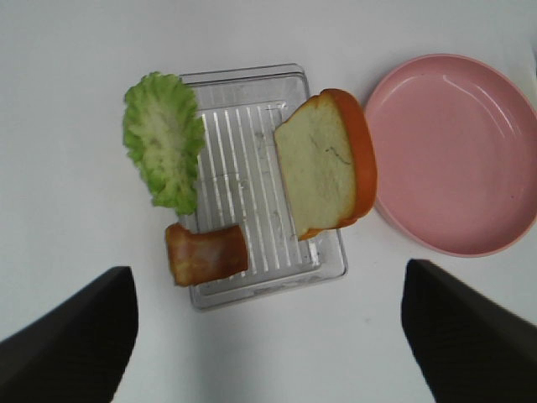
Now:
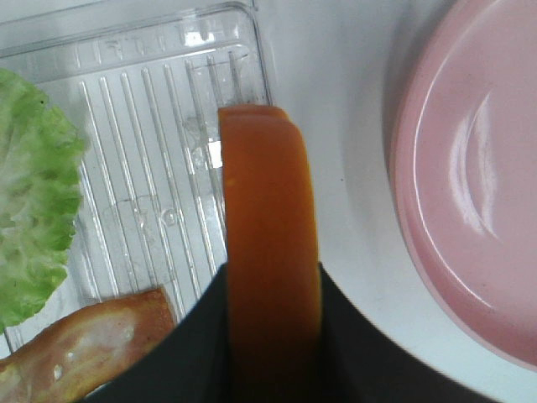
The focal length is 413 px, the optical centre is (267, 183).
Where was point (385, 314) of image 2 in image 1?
[361, 242]
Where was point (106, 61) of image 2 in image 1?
[217, 104]
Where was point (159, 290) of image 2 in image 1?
[237, 226]
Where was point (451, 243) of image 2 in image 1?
[390, 199]
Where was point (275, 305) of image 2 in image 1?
moved
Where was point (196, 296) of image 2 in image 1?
[258, 231]
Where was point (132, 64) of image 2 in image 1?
[230, 106]
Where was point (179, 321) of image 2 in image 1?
[248, 245]
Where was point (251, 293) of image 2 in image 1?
moved
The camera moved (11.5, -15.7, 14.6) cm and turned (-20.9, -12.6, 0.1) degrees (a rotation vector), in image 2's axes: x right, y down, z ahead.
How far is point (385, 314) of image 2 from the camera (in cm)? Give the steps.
Same point in image 1: (361, 242)
Lens distortion: small
With the camera's turn undone = (361, 242) rotated by (20.9, 12.6, -0.1) degrees = (467, 87)
Disparity in y = 87 - 314 = -227 px
Pixels from centre = 87 - 183 = -96 px
Depth = (focal length × move down - pixels from centre × move ahead) / disparity = (413 × (-15.7) - (-96) × 14.6) / (-227) = (-6484.1 - (-1401.6)) / (-227) = -5082.5 / (-227) = 22.4 cm
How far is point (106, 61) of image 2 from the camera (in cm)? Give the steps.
Same point in image 1: (217, 104)
Lens distortion: small
With the camera's turn undone = (217, 104) rotated by (20.9, 12.6, -0.1) degrees = (308, -72)
Disparity in x = 308 - 106 = 202 px
Pixels from centre = 308 - 267 = 41 px
Depth = (focal length × move right - pixels from centre × move ahead) / disparity = (413 × 11.5 - 41 × 14.6) / 202 = (4749.5 - 598.6) / 202 = 4150.9 / 202 = 20.5 cm
